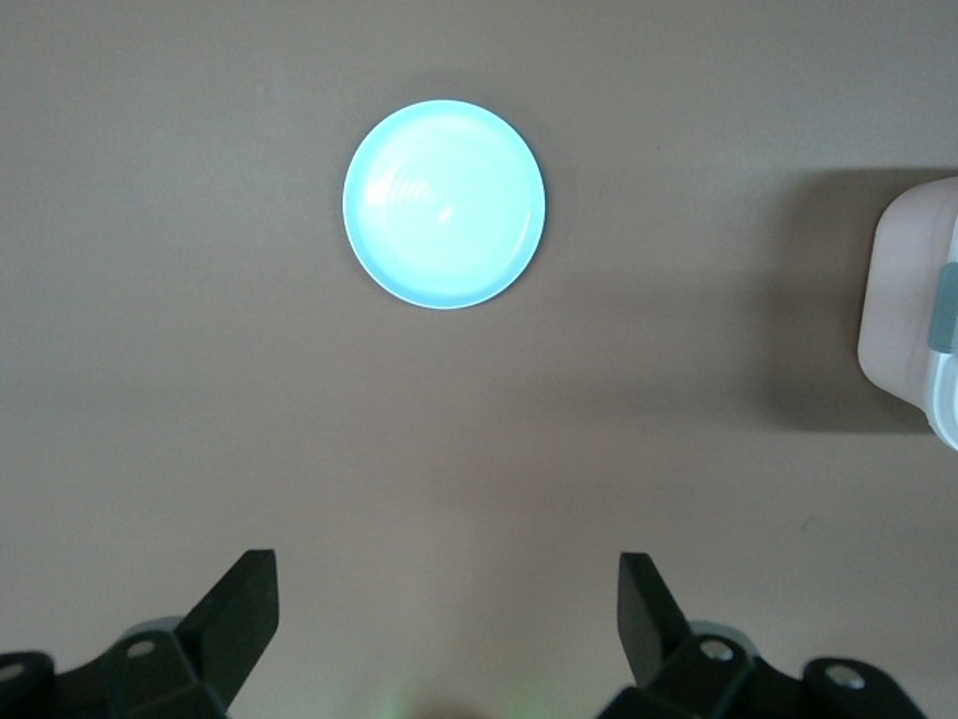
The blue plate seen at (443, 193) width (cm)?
That'd be about 18.5 centimeters.
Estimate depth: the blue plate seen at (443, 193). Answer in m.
0.540 meters, roughly.
